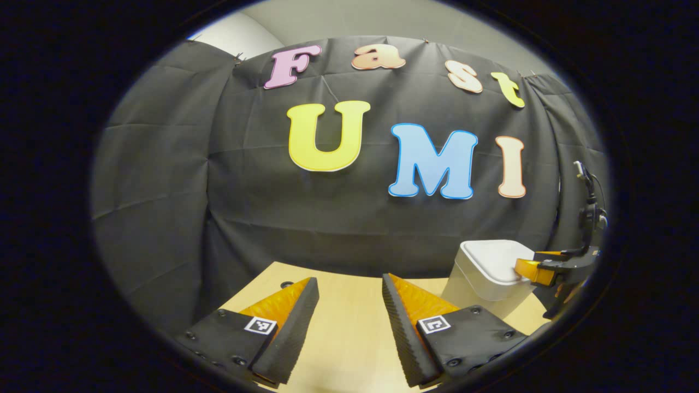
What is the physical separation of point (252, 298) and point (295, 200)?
0.511m

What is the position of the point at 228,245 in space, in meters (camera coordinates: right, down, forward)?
(-0.729, 0.316, 0.853)

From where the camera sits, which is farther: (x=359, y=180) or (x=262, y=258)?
(x=262, y=258)

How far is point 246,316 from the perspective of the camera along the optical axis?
6.8cm

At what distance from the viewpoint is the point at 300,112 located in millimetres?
700

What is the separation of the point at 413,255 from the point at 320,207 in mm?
491

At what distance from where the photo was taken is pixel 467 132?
0.621 meters

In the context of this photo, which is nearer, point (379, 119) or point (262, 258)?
point (379, 119)

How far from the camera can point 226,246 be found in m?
0.848

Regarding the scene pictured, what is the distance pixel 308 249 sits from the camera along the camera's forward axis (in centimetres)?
78.9

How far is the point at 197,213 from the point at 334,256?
79.5 cm

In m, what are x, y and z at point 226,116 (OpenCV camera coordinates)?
(-0.739, -0.577, 0.753)

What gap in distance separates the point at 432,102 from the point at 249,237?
1207mm

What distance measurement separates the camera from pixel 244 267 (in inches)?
34.15

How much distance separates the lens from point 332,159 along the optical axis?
2.332 ft

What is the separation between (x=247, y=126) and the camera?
2.446 ft

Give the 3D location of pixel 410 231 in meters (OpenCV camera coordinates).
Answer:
(0.273, 0.153, 0.717)

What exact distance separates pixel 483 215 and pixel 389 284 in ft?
2.669

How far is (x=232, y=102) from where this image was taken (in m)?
0.739

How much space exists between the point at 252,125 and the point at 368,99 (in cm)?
60.5
